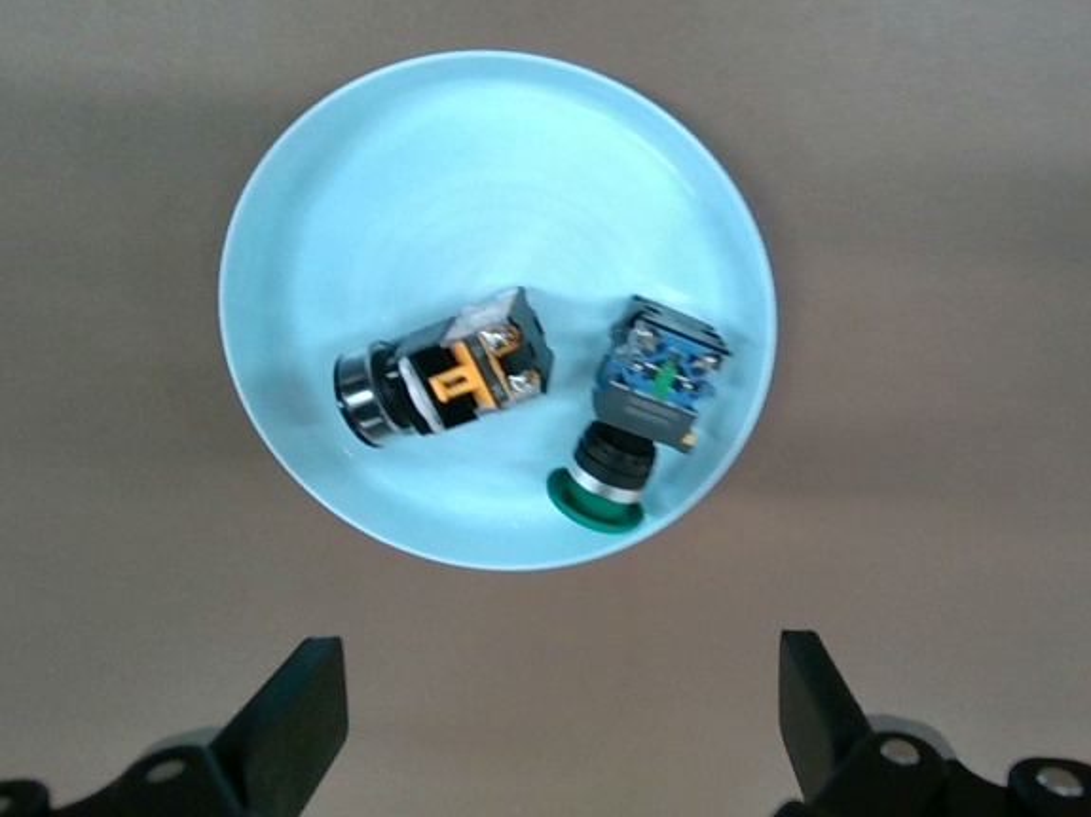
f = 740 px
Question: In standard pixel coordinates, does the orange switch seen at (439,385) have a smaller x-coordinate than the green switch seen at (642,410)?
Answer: Yes

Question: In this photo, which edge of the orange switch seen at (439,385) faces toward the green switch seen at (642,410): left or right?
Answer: Right

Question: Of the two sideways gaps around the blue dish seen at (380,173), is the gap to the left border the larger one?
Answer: No

